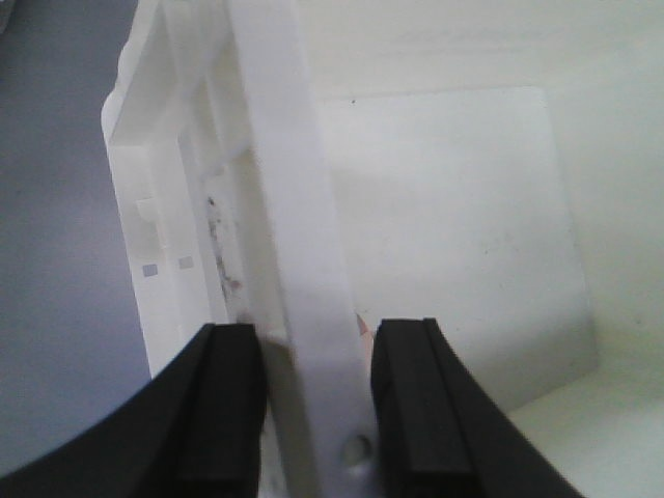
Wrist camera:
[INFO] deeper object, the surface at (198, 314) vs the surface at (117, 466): The surface at (198, 314).
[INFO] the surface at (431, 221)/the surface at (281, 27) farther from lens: The surface at (431, 221).
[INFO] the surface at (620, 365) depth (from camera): 428 mm.
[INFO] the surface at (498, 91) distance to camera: 427 mm.
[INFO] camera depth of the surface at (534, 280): 425 mm.
